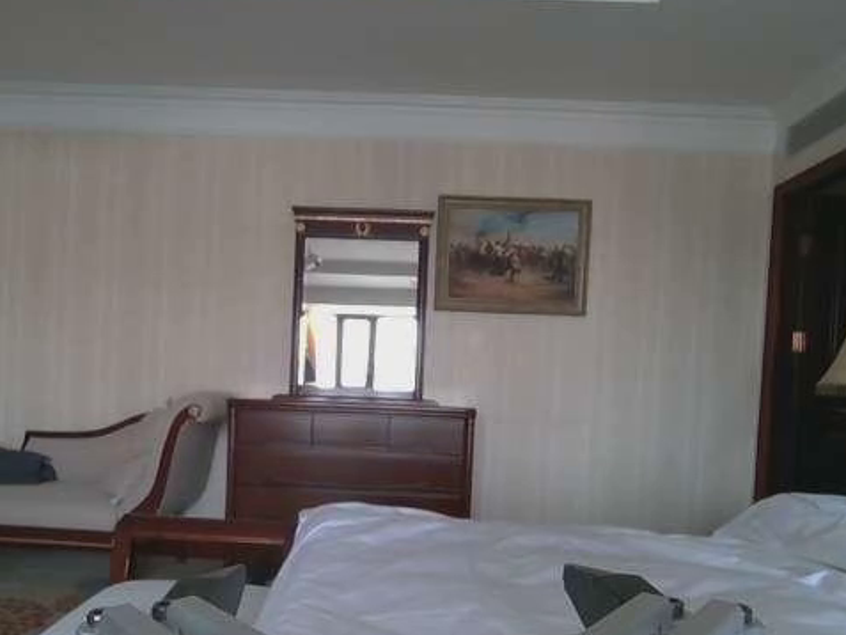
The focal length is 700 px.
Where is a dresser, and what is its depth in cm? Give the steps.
Location: (300, 453)
Endpoints: (230, 457), (471, 463)
Size in pixels = sqrt((471 - 230)^2 + (463 - 457)^2) = 241 px
Actual size: about 113.5 cm
Depth = focal length * actual size / size in pixels = 700 * 113.5 / 241 = 329.7 cm
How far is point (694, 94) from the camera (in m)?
3.516
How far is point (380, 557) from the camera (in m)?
1.297
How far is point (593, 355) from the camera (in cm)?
372.8
